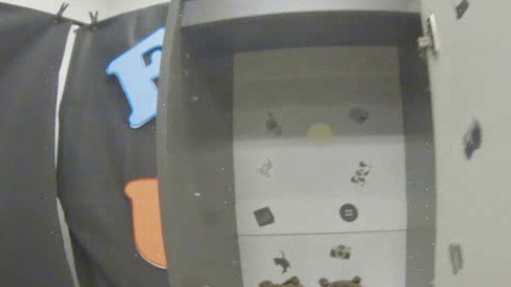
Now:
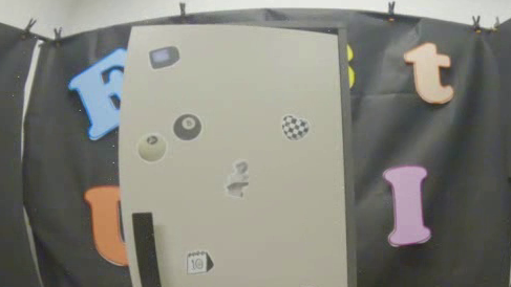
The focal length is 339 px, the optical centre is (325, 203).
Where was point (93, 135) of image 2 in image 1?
[134, 122]
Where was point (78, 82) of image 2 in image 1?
[116, 65]
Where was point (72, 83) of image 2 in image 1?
[111, 67]
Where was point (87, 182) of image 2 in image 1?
[127, 175]
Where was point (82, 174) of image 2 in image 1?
[122, 165]
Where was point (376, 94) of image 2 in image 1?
hidden
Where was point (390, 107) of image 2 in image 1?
hidden
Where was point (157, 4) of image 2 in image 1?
out of view
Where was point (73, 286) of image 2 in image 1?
out of view
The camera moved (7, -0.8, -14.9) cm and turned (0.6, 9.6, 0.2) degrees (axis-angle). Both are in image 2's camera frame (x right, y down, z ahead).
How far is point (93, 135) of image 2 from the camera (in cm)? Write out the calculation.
In image 1: (134, 122)
Lens distortion: too large to triangulate
Estimated depth ≈ 90.6 cm
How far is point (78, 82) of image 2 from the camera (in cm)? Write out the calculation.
In image 1: (116, 65)
Lens distortion: too large to triangulate
Estimated depth ≈ 86.7 cm
